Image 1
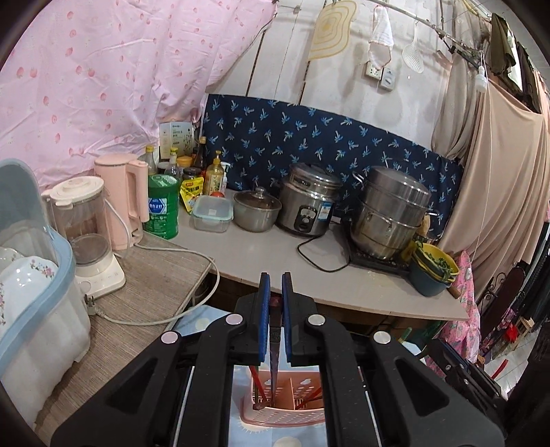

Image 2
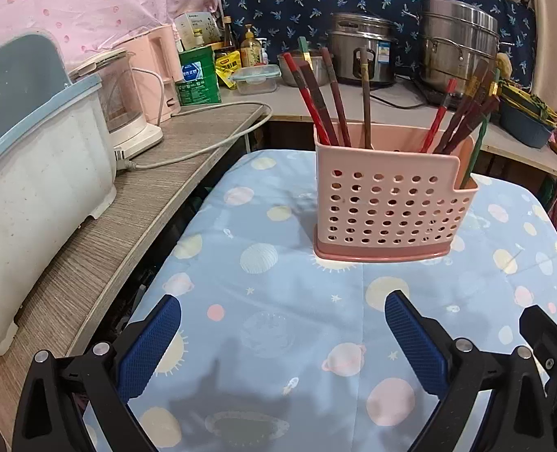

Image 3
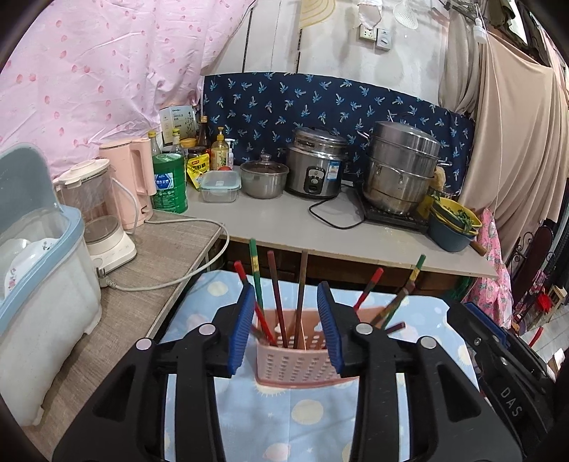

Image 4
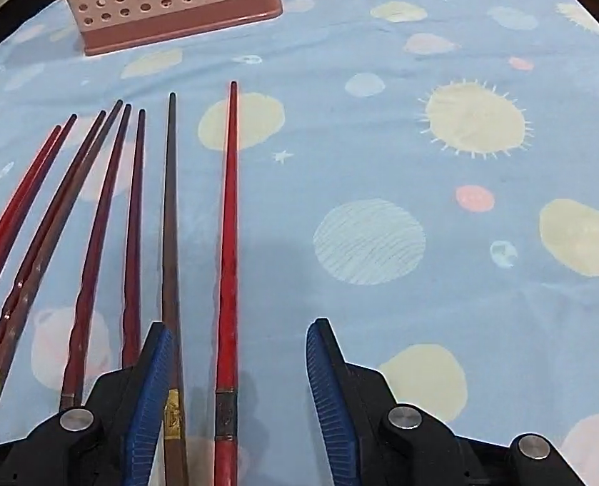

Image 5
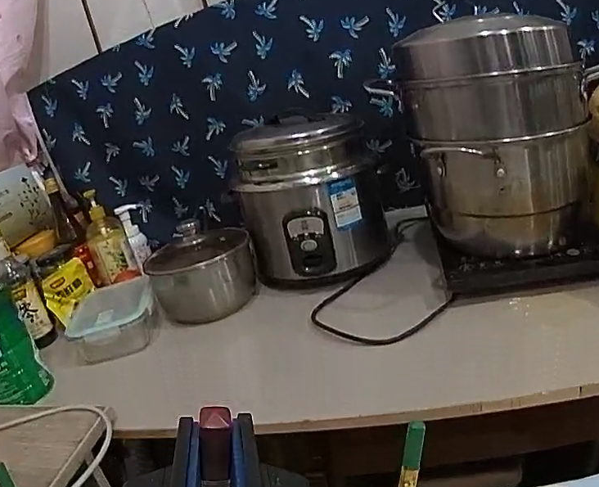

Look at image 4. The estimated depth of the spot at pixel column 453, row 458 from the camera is 7.0 cm.
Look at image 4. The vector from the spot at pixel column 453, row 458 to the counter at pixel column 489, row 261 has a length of 12.5 cm.
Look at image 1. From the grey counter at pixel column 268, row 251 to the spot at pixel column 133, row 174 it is 48.6 cm.
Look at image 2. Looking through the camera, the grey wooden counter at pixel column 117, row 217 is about 29.2 cm away.
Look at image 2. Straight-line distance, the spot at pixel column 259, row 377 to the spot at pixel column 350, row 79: 84.7 cm.
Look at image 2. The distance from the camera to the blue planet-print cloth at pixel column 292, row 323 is 24.2 cm.
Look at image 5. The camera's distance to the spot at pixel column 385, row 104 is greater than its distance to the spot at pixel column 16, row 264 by 13.0 cm.
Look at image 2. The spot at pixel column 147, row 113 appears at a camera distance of 50.7 cm.
